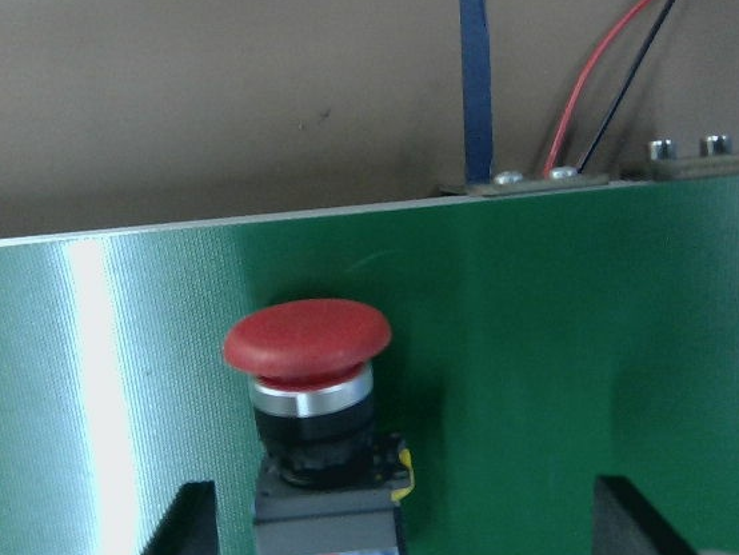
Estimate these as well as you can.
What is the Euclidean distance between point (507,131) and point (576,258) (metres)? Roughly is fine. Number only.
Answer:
0.08
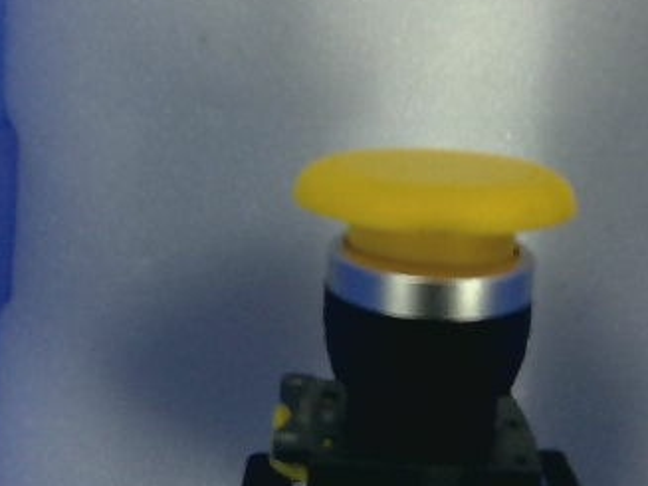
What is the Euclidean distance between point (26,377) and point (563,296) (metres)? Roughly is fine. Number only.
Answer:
0.11
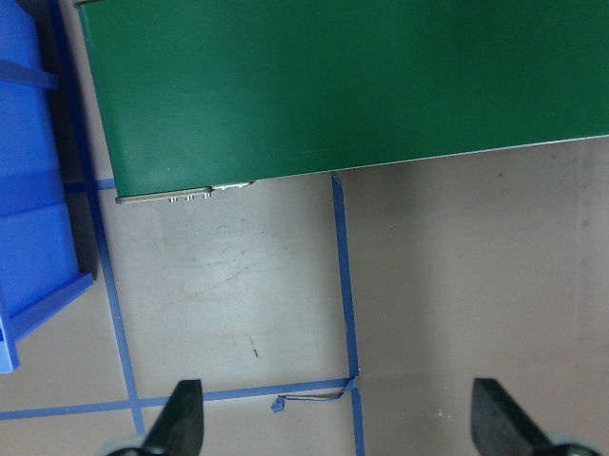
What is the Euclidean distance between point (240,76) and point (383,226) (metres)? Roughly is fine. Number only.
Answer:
0.20
